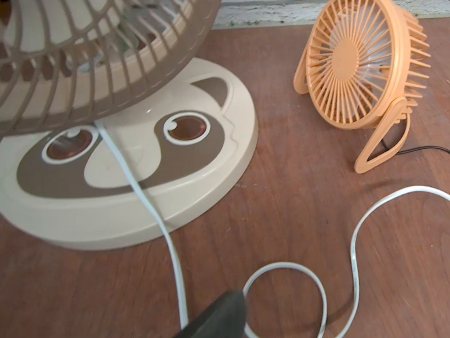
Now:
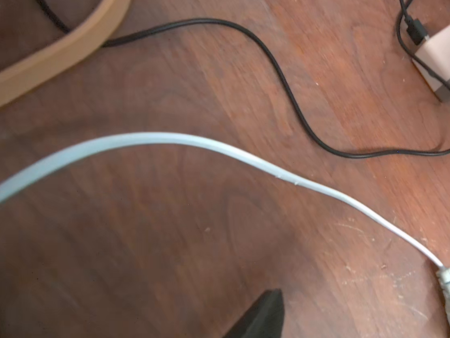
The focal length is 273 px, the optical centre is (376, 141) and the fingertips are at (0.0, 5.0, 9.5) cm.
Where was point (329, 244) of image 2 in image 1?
out of view
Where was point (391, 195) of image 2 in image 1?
out of view
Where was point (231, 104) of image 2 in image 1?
[444, 187]
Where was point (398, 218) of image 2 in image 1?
out of view
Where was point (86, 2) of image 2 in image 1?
[392, 137]
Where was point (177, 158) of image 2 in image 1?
[420, 207]
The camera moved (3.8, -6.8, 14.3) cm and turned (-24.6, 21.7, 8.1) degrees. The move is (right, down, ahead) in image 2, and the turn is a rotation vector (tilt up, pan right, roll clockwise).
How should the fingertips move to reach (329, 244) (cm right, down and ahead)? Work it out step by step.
In image 1: out of view, so can't triangulate
Estimated depth ≈ 15.9 cm
Right of the camera ≈ -2.7 cm
Down from the camera ≈ 5.6 cm
Offset = (right, down, depth) - fingertips = (-2.7, 5.6, 15.9) - (0.0, 5.0, 9.5) = (-2.7, 0.6, 6.4) cm
Between the fingers? no
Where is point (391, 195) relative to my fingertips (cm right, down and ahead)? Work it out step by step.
In image 1: out of view, so can't triangulate
Estimated depth ≈ 18.2 cm
Right of the camera ≈ 1.0 cm
Down from the camera ≈ 3.4 cm
Offset = (right, down, depth) - fingertips = (1.0, 3.4, 18.2) - (0.0, 5.0, 9.5) = (1.0, -1.6, 8.7) cm
Between the fingers? no
